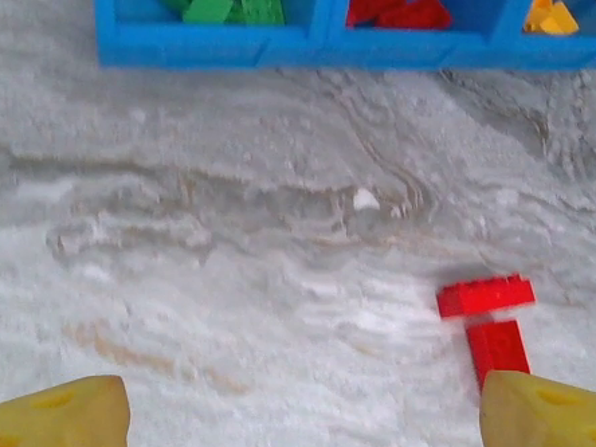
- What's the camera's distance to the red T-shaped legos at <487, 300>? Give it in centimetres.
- Somewhere near 38.1 cm.
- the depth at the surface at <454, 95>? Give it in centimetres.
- The depth is 46.2 cm.
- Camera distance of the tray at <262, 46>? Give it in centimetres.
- Approximately 36.1 cm.
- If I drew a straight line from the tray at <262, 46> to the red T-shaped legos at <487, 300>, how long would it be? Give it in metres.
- Looks like 0.241 m.
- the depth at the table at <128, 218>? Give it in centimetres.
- It's roughly 35.4 cm from the lens.
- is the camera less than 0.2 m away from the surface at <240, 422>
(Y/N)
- N.
